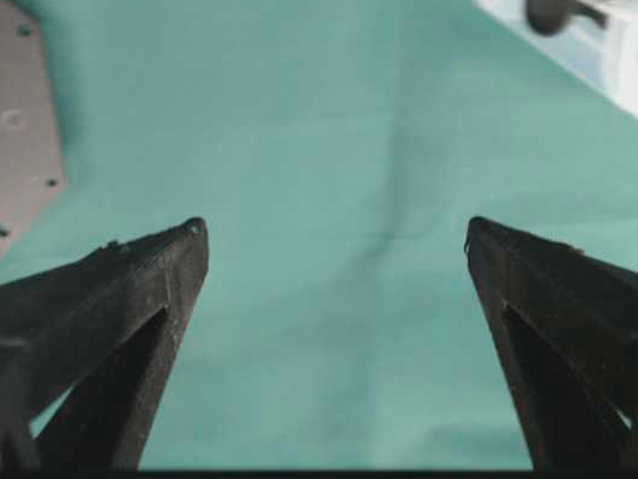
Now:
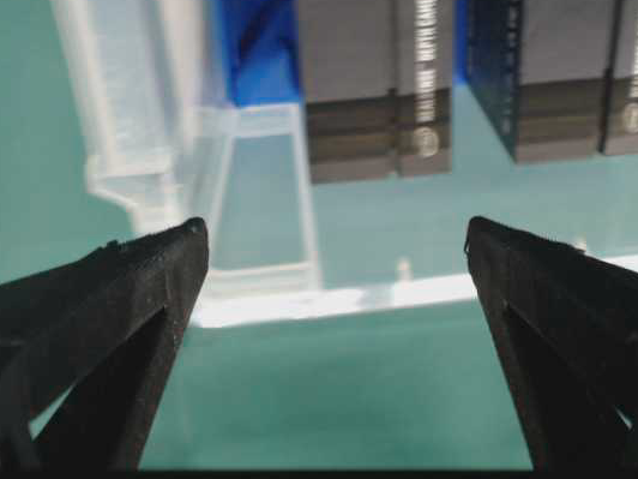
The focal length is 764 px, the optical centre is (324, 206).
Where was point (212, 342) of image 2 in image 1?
[420, 234]
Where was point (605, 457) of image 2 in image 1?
on the gripper
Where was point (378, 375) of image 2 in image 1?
hidden
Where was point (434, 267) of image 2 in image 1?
out of view
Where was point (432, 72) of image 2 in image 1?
out of view
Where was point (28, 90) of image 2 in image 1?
out of view
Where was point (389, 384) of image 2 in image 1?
hidden
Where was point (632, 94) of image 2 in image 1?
out of view
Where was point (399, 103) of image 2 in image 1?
out of view
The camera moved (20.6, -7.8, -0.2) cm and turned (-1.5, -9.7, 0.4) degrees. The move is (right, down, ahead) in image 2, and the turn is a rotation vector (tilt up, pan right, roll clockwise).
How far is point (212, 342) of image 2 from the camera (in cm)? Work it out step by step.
Match in image 1: (420, 234)
Lens distortion: small
Corrected for the turn = (420, 234) rotated by (1.5, 9.7, -0.4) degrees = (556, 213)
Shift in x = 556 − 212 = 344 px
Pixels from centre = 556 − 324 = 232 px
Depth = (focal length × move right − pixels from centre × move ahead) ÷ shift = (764 × 20.6 − 232 × (-0.2)) ÷ 344 = (15738.4 − (-46.4)) ÷ 344 = 15784.8 ÷ 344 = 45.9 cm
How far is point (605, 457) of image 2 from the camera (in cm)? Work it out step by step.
Match in image 1: it moves with the camera, so can't triangulate
Estimated depth ≈ 12.0 cm
